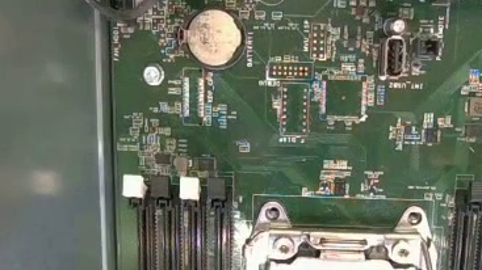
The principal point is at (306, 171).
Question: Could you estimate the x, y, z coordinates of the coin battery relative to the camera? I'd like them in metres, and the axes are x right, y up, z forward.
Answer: (-0.033, 0.049, 0.190)

